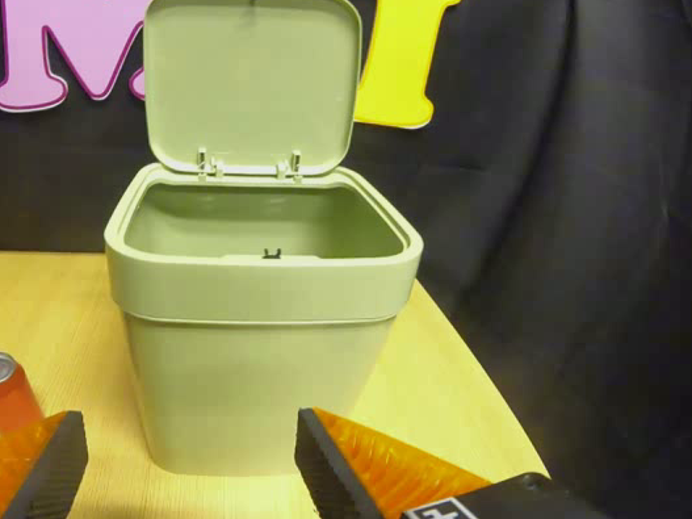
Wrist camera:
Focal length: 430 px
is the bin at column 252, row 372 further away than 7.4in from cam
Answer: Yes.
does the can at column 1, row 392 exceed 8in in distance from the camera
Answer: Yes.
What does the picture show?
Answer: An open pale green bin on a wooden table, seen from a gripper's camera, with a dark cloth and colourful letters behind it.
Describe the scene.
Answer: A pale green bin with its hinged lid open stands on a light wooden table. Part of a red-orange can is visible at the left edge, and orange and black gripper fingers show at the bottom. Behind the table is a black cloth backdrop with large pink and yellow letters.
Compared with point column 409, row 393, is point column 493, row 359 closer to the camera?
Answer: No.
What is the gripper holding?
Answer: The gripper doesn't appear to be holding anything.
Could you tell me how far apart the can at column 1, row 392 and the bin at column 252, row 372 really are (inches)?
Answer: Roughly 9.8in in a straight line.
